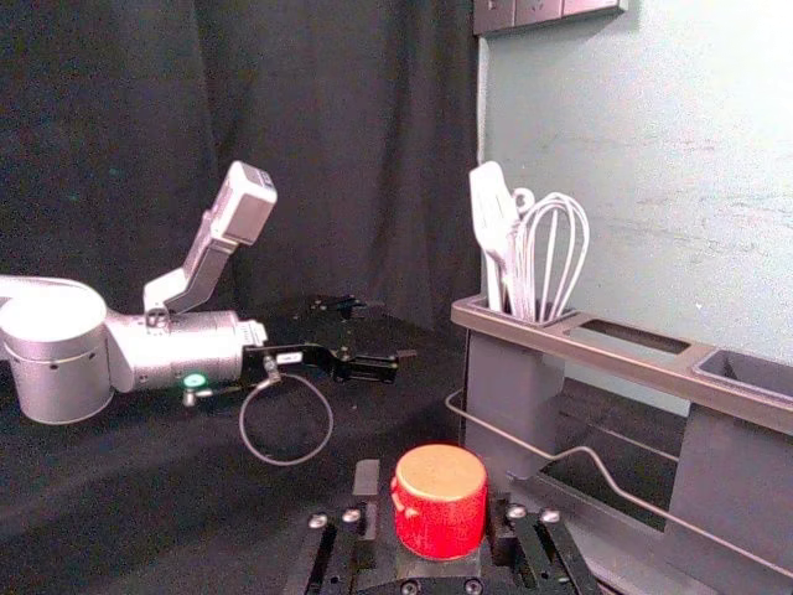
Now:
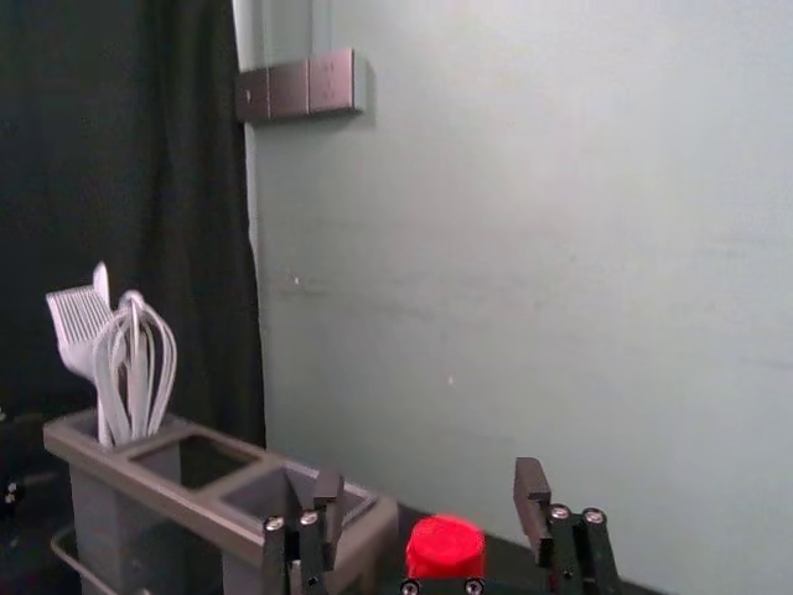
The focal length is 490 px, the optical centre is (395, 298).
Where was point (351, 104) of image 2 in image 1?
[616, 4]
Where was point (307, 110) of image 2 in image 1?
[559, 14]
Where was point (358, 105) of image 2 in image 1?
[622, 5]
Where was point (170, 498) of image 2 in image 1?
[639, 364]
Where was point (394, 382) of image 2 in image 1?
[626, 304]
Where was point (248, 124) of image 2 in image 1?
[483, 36]
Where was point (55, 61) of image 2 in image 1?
out of view
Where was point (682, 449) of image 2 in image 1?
out of view
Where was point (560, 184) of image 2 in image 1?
out of view
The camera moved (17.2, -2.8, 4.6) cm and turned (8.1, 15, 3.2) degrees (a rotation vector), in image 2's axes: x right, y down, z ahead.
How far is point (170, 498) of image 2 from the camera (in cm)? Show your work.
Same point in image 1: (639, 364)
Lens distortion: small
Without the rotation = (639, 364) rotated by (-8.1, -15, -3.2) degrees = (503, 418)
Parallax in x = 503 - 170 = 333 px
Pixels from centre = 503 - 395 = 108 px
Depth = (focal length * move right - pixels from centre * move ahead) / parallax = (490 * 17.2 - 108 * 4.6) / 333 = (8428 - 496.8) / 333 = 7931.2 / 333 = 23.8 cm
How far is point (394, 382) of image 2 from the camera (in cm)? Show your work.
Same point in image 1: (626, 304)
Lens distortion: small
Without the rotation = (626, 304) rotated by (-8.1, -15, -3.2) degrees = (487, 362)
Parallax in x = 487 - 394 = 93 px
Pixels from centre = 487 - 395 = 92 px
Depth = (focal length * move right - pixels from centre * move ahead) / parallax = (490 * 17.2 - 92 * 4.6) / 93 = (8428 - 423.2) / 93 = 8004.8 / 93 = 86.1 cm
